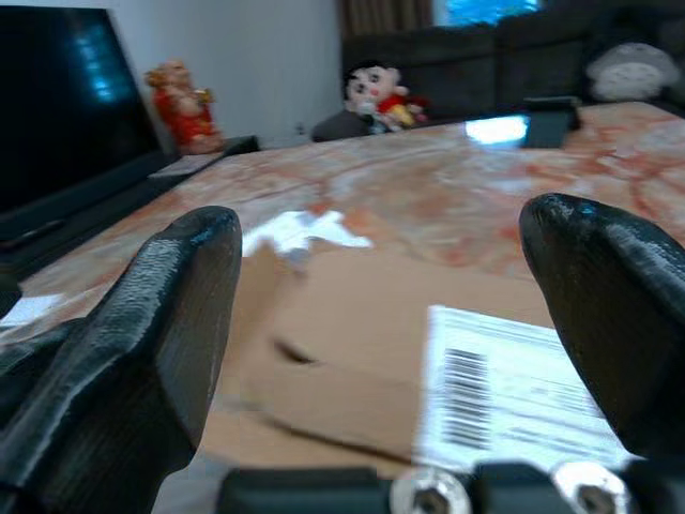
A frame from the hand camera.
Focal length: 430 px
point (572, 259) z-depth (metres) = 0.079
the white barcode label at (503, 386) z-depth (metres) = 0.202
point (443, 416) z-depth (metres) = 0.186
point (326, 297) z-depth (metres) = 0.248
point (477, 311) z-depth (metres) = 0.245
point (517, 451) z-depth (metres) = 0.175
